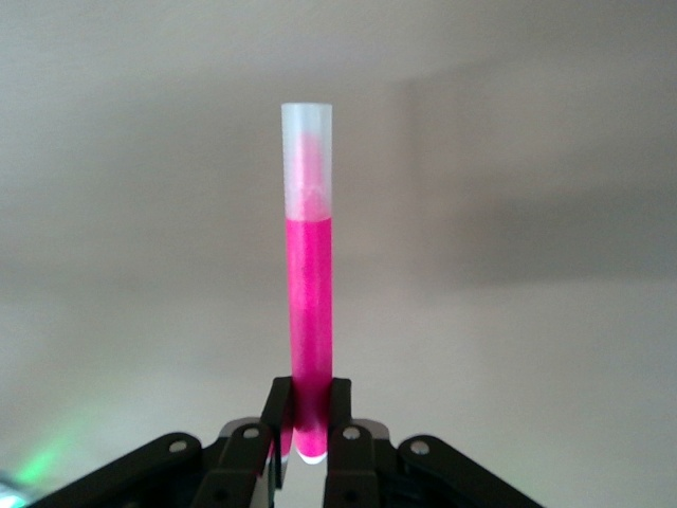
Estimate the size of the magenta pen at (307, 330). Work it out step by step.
True size: about 12.9 cm
Edges: (307, 104), (307, 461)
Apparent size = 461 - 104 = 357 px
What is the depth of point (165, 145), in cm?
24.0
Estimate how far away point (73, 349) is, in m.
0.41
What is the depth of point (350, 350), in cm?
30.1
